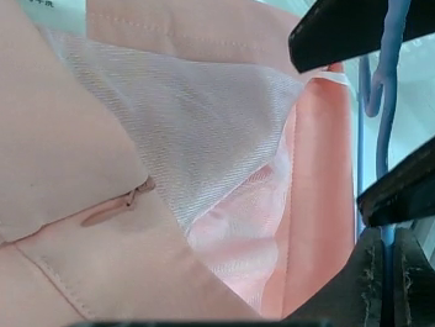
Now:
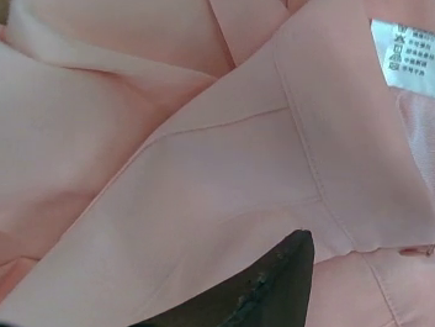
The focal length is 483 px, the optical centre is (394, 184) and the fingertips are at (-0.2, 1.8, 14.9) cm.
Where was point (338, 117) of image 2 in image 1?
out of view
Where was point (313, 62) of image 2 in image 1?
out of view
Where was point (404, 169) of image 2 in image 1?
[74, 99]
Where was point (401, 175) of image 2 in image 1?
[71, 108]
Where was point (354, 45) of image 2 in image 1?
out of view
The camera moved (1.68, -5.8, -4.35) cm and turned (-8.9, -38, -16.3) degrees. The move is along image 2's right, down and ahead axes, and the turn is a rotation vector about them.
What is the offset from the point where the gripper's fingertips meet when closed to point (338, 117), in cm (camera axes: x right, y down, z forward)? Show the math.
Match in image 1: out of view, so can't triangulate
Estimated depth: about 19.6 cm
Right of the camera = (x - centre x) * depth / focal length = (338 - 394) * 19.6 / 483 = -2.3 cm
Down from the camera = (y - centre y) * depth / focal length = (117 - 184) * 19.6 / 483 = -2.7 cm
Offset = (right, down, depth) - fingertips = (-2.3, -2.7, 19.6) - (-0.2, 1.8, 14.9) = (-2.1, -4.5, 4.7) cm
Would the fingertips close on that exact spot? no
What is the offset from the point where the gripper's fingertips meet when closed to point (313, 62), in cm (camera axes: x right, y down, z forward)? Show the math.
Match in image 1: out of view, so can't triangulate
Estimated depth: about 19.3 cm
Right of the camera = (x - centre x) * depth / focal length = (313 - 394) * 19.3 / 483 = -3.2 cm
Down from the camera = (y - centre y) * depth / focal length = (62 - 184) * 19.3 / 483 = -4.9 cm
Offset = (right, down, depth) - fingertips = (-3.2, -4.9, 19.3) - (-0.2, 1.8, 14.9) = (-3.0, -6.7, 4.4) cm
Would the fingertips close on that exact spot? no
